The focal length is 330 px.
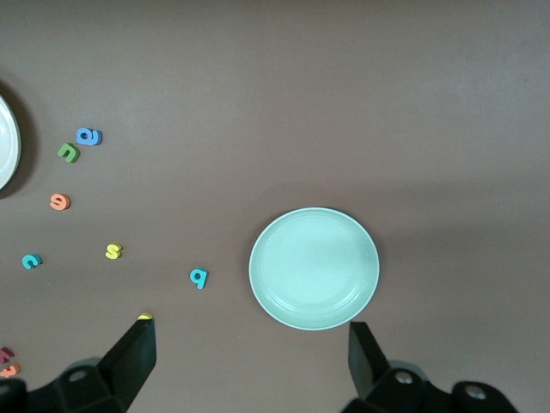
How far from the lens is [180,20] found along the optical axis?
0.463m

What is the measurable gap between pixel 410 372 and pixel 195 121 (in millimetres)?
453

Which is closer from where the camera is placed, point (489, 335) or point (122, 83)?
point (122, 83)

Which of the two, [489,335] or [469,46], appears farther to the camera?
[489,335]

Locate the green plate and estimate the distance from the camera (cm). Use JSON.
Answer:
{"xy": [314, 268], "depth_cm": 52.7}

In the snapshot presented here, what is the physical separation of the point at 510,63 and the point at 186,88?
46.0 cm

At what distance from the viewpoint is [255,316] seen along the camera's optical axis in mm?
550

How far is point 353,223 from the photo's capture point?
49.1cm

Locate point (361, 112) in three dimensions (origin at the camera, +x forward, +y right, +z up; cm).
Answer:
(48.0, 12.2, 13.8)

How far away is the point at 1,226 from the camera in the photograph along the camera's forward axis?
53.2cm

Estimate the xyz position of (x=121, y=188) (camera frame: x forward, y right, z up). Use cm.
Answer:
(51.4, -24.1, 3.1)

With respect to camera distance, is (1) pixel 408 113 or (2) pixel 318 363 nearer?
(1) pixel 408 113

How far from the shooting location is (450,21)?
453 millimetres

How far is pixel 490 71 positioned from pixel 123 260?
0.621 metres

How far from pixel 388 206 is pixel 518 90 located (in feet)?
0.791

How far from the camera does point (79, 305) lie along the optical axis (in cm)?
55.7

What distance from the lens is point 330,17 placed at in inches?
17.98

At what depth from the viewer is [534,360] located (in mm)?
550
